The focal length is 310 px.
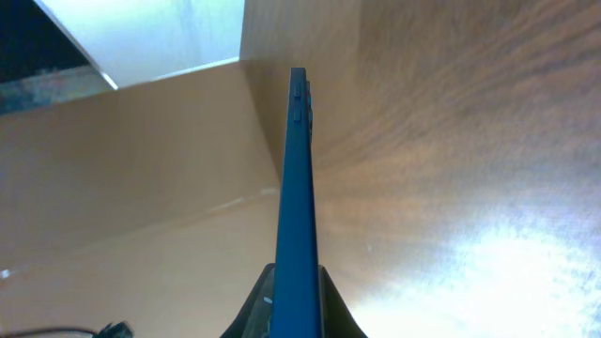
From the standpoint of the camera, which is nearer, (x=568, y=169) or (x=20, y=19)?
(x=568, y=169)

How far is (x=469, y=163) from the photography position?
22.3 cm

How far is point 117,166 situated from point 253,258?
44.4cm

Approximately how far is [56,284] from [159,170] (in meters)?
0.368

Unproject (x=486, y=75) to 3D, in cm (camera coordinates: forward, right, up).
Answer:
(19.0, 11.8, 5.8)

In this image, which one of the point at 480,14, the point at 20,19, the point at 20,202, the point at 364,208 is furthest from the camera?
the point at 20,202

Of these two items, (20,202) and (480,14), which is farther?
(20,202)

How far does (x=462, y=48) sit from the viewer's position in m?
0.200

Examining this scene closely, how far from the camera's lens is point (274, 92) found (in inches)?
26.18

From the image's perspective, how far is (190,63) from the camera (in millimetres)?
862

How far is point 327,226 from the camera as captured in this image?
595 millimetres

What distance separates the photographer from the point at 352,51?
0.326 m

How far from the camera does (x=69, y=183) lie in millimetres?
791

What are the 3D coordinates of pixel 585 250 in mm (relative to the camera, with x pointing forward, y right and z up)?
(166, 158, -45)

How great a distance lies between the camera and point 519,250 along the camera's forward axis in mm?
204

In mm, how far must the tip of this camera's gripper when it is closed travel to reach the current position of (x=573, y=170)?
163

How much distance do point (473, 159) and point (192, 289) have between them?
0.791m

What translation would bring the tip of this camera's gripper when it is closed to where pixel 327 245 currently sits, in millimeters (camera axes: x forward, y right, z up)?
(538, 61, -125)

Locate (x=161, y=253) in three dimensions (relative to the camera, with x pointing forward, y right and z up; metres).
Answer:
(0.804, -0.363, -0.227)

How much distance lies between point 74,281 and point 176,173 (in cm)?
36.2

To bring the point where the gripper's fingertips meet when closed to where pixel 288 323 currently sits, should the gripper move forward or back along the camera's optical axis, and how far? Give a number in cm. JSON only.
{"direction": "back", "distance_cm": 3.6}

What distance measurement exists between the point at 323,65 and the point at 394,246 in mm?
246

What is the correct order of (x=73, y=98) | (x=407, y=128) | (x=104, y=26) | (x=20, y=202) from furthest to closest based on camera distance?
1. (x=73, y=98)
2. (x=20, y=202)
3. (x=104, y=26)
4. (x=407, y=128)

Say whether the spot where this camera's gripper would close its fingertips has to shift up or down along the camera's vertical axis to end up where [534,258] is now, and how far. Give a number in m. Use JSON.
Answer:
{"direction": "down", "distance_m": 0.024}

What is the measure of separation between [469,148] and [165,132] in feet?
2.650

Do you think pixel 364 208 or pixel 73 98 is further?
pixel 73 98

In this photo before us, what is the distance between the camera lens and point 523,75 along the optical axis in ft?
0.554
